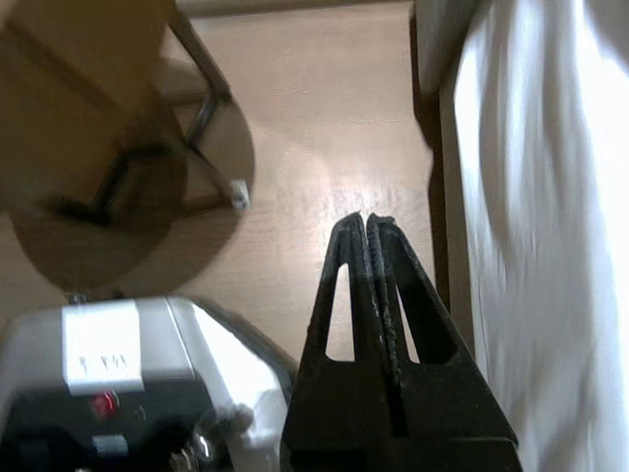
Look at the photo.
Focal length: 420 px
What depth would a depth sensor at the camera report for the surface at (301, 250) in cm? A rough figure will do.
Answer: The surface at (301, 250) sits about 75 cm away.
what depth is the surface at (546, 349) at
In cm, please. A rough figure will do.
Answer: It's 31 cm away.
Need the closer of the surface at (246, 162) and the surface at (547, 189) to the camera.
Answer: It's the surface at (547, 189).
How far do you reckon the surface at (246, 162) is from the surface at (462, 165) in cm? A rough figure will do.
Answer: Straight line: 44 cm.
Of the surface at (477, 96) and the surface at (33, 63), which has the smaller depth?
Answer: The surface at (33, 63) is closest.
